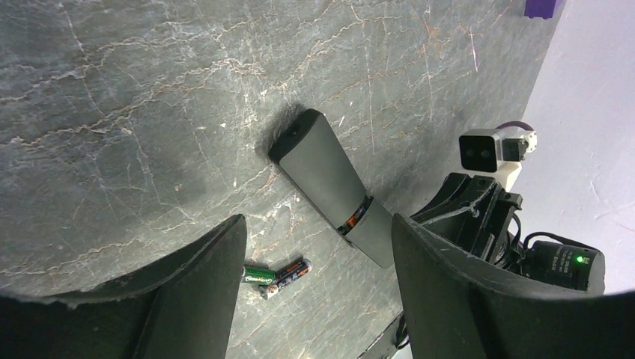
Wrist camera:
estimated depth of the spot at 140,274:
83 mm
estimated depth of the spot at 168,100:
126 mm
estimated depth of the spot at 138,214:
135 mm
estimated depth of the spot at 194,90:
132 mm
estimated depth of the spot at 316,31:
168 mm
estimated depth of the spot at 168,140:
132 mm
